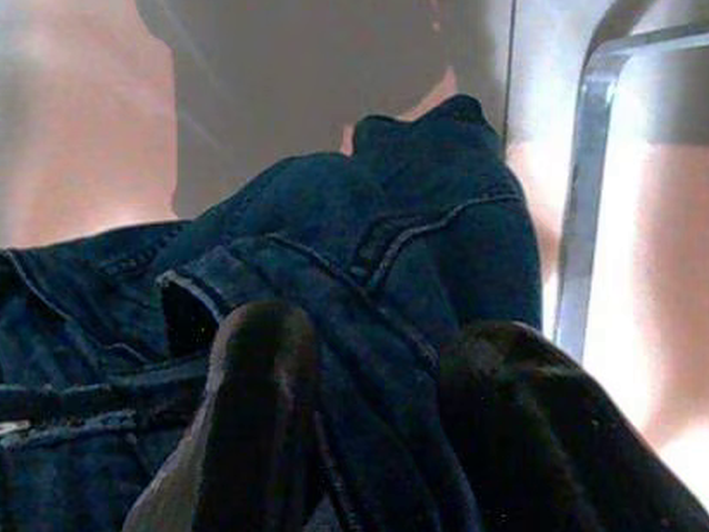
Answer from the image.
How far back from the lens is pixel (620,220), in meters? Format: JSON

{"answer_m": 0.643}

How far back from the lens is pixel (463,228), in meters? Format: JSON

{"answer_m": 0.161}

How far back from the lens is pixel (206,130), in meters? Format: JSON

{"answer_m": 0.624}

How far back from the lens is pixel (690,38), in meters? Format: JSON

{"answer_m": 0.473}

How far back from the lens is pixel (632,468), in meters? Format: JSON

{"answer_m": 0.066}

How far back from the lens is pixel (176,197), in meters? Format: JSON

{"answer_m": 0.630}

